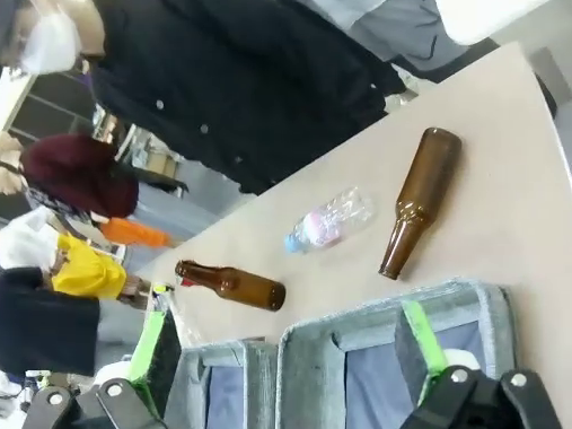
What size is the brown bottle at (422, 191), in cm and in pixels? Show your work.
Real span ≈ 19.6 cm
Edge pixels: (389, 276), (447, 131)
Span in pixels = √((447 - 389)² + (276 - 131)²) = 156 px
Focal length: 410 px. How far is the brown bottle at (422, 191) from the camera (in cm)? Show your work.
Depth = focal length × real span / span in pixels = 410 × 19.6 / 156 = 51.5 cm
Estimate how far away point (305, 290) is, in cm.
66.1
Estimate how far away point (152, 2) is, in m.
0.668
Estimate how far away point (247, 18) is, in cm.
69.9
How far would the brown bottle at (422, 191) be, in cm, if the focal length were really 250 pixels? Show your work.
Depth = focal length × real span / span in pixels = 250 × 19.6 / 156 = 31.4 cm
